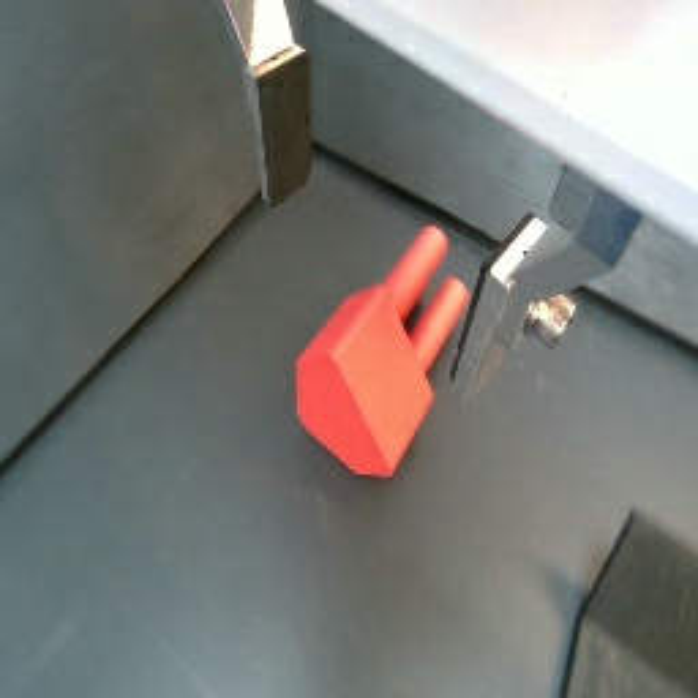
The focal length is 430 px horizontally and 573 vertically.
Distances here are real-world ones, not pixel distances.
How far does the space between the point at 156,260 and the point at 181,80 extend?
87 mm

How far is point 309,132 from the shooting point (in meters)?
0.160

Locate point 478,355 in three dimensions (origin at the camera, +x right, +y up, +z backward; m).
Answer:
(0.040, -0.001, -0.124)

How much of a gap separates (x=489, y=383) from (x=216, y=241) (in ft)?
0.612

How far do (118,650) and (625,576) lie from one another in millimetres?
207

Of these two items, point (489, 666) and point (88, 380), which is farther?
point (88, 380)

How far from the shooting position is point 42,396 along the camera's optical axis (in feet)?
0.698

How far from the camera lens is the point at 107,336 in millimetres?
234

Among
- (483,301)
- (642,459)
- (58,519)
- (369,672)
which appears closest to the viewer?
(483,301)

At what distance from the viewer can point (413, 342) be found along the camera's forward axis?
21.9 centimetres

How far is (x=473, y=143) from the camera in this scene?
11.26 inches

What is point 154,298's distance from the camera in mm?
250

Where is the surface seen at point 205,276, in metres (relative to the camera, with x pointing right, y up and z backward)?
(-0.086, 0.036, -0.271)

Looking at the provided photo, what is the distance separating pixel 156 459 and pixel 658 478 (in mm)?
255

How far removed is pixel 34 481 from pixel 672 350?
35.6cm

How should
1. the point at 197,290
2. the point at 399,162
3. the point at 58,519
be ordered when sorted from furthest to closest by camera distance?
the point at 399,162 > the point at 197,290 > the point at 58,519

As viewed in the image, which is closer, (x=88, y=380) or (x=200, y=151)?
(x=88, y=380)

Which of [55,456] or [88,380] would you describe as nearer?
[55,456]

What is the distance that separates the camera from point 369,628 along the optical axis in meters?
0.180

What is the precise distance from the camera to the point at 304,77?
0.149 metres

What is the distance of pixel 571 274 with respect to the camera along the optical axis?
97 millimetres

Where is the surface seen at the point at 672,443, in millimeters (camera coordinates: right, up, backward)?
(177, -37, -226)

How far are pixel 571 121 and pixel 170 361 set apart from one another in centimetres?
22.3
